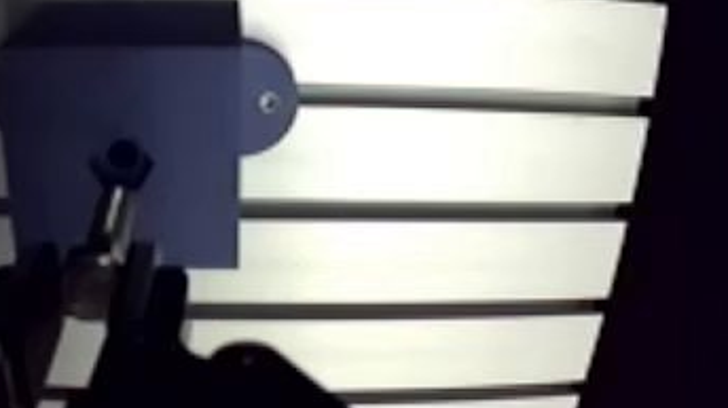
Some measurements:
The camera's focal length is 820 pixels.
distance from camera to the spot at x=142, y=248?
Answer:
16.9cm
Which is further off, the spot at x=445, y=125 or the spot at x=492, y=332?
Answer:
The spot at x=492, y=332
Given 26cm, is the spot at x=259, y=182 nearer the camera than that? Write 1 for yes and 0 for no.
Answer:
0
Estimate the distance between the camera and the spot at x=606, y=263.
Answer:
36.8cm
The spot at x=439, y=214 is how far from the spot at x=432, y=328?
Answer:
5.7cm
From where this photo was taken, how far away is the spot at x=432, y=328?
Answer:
37.0cm
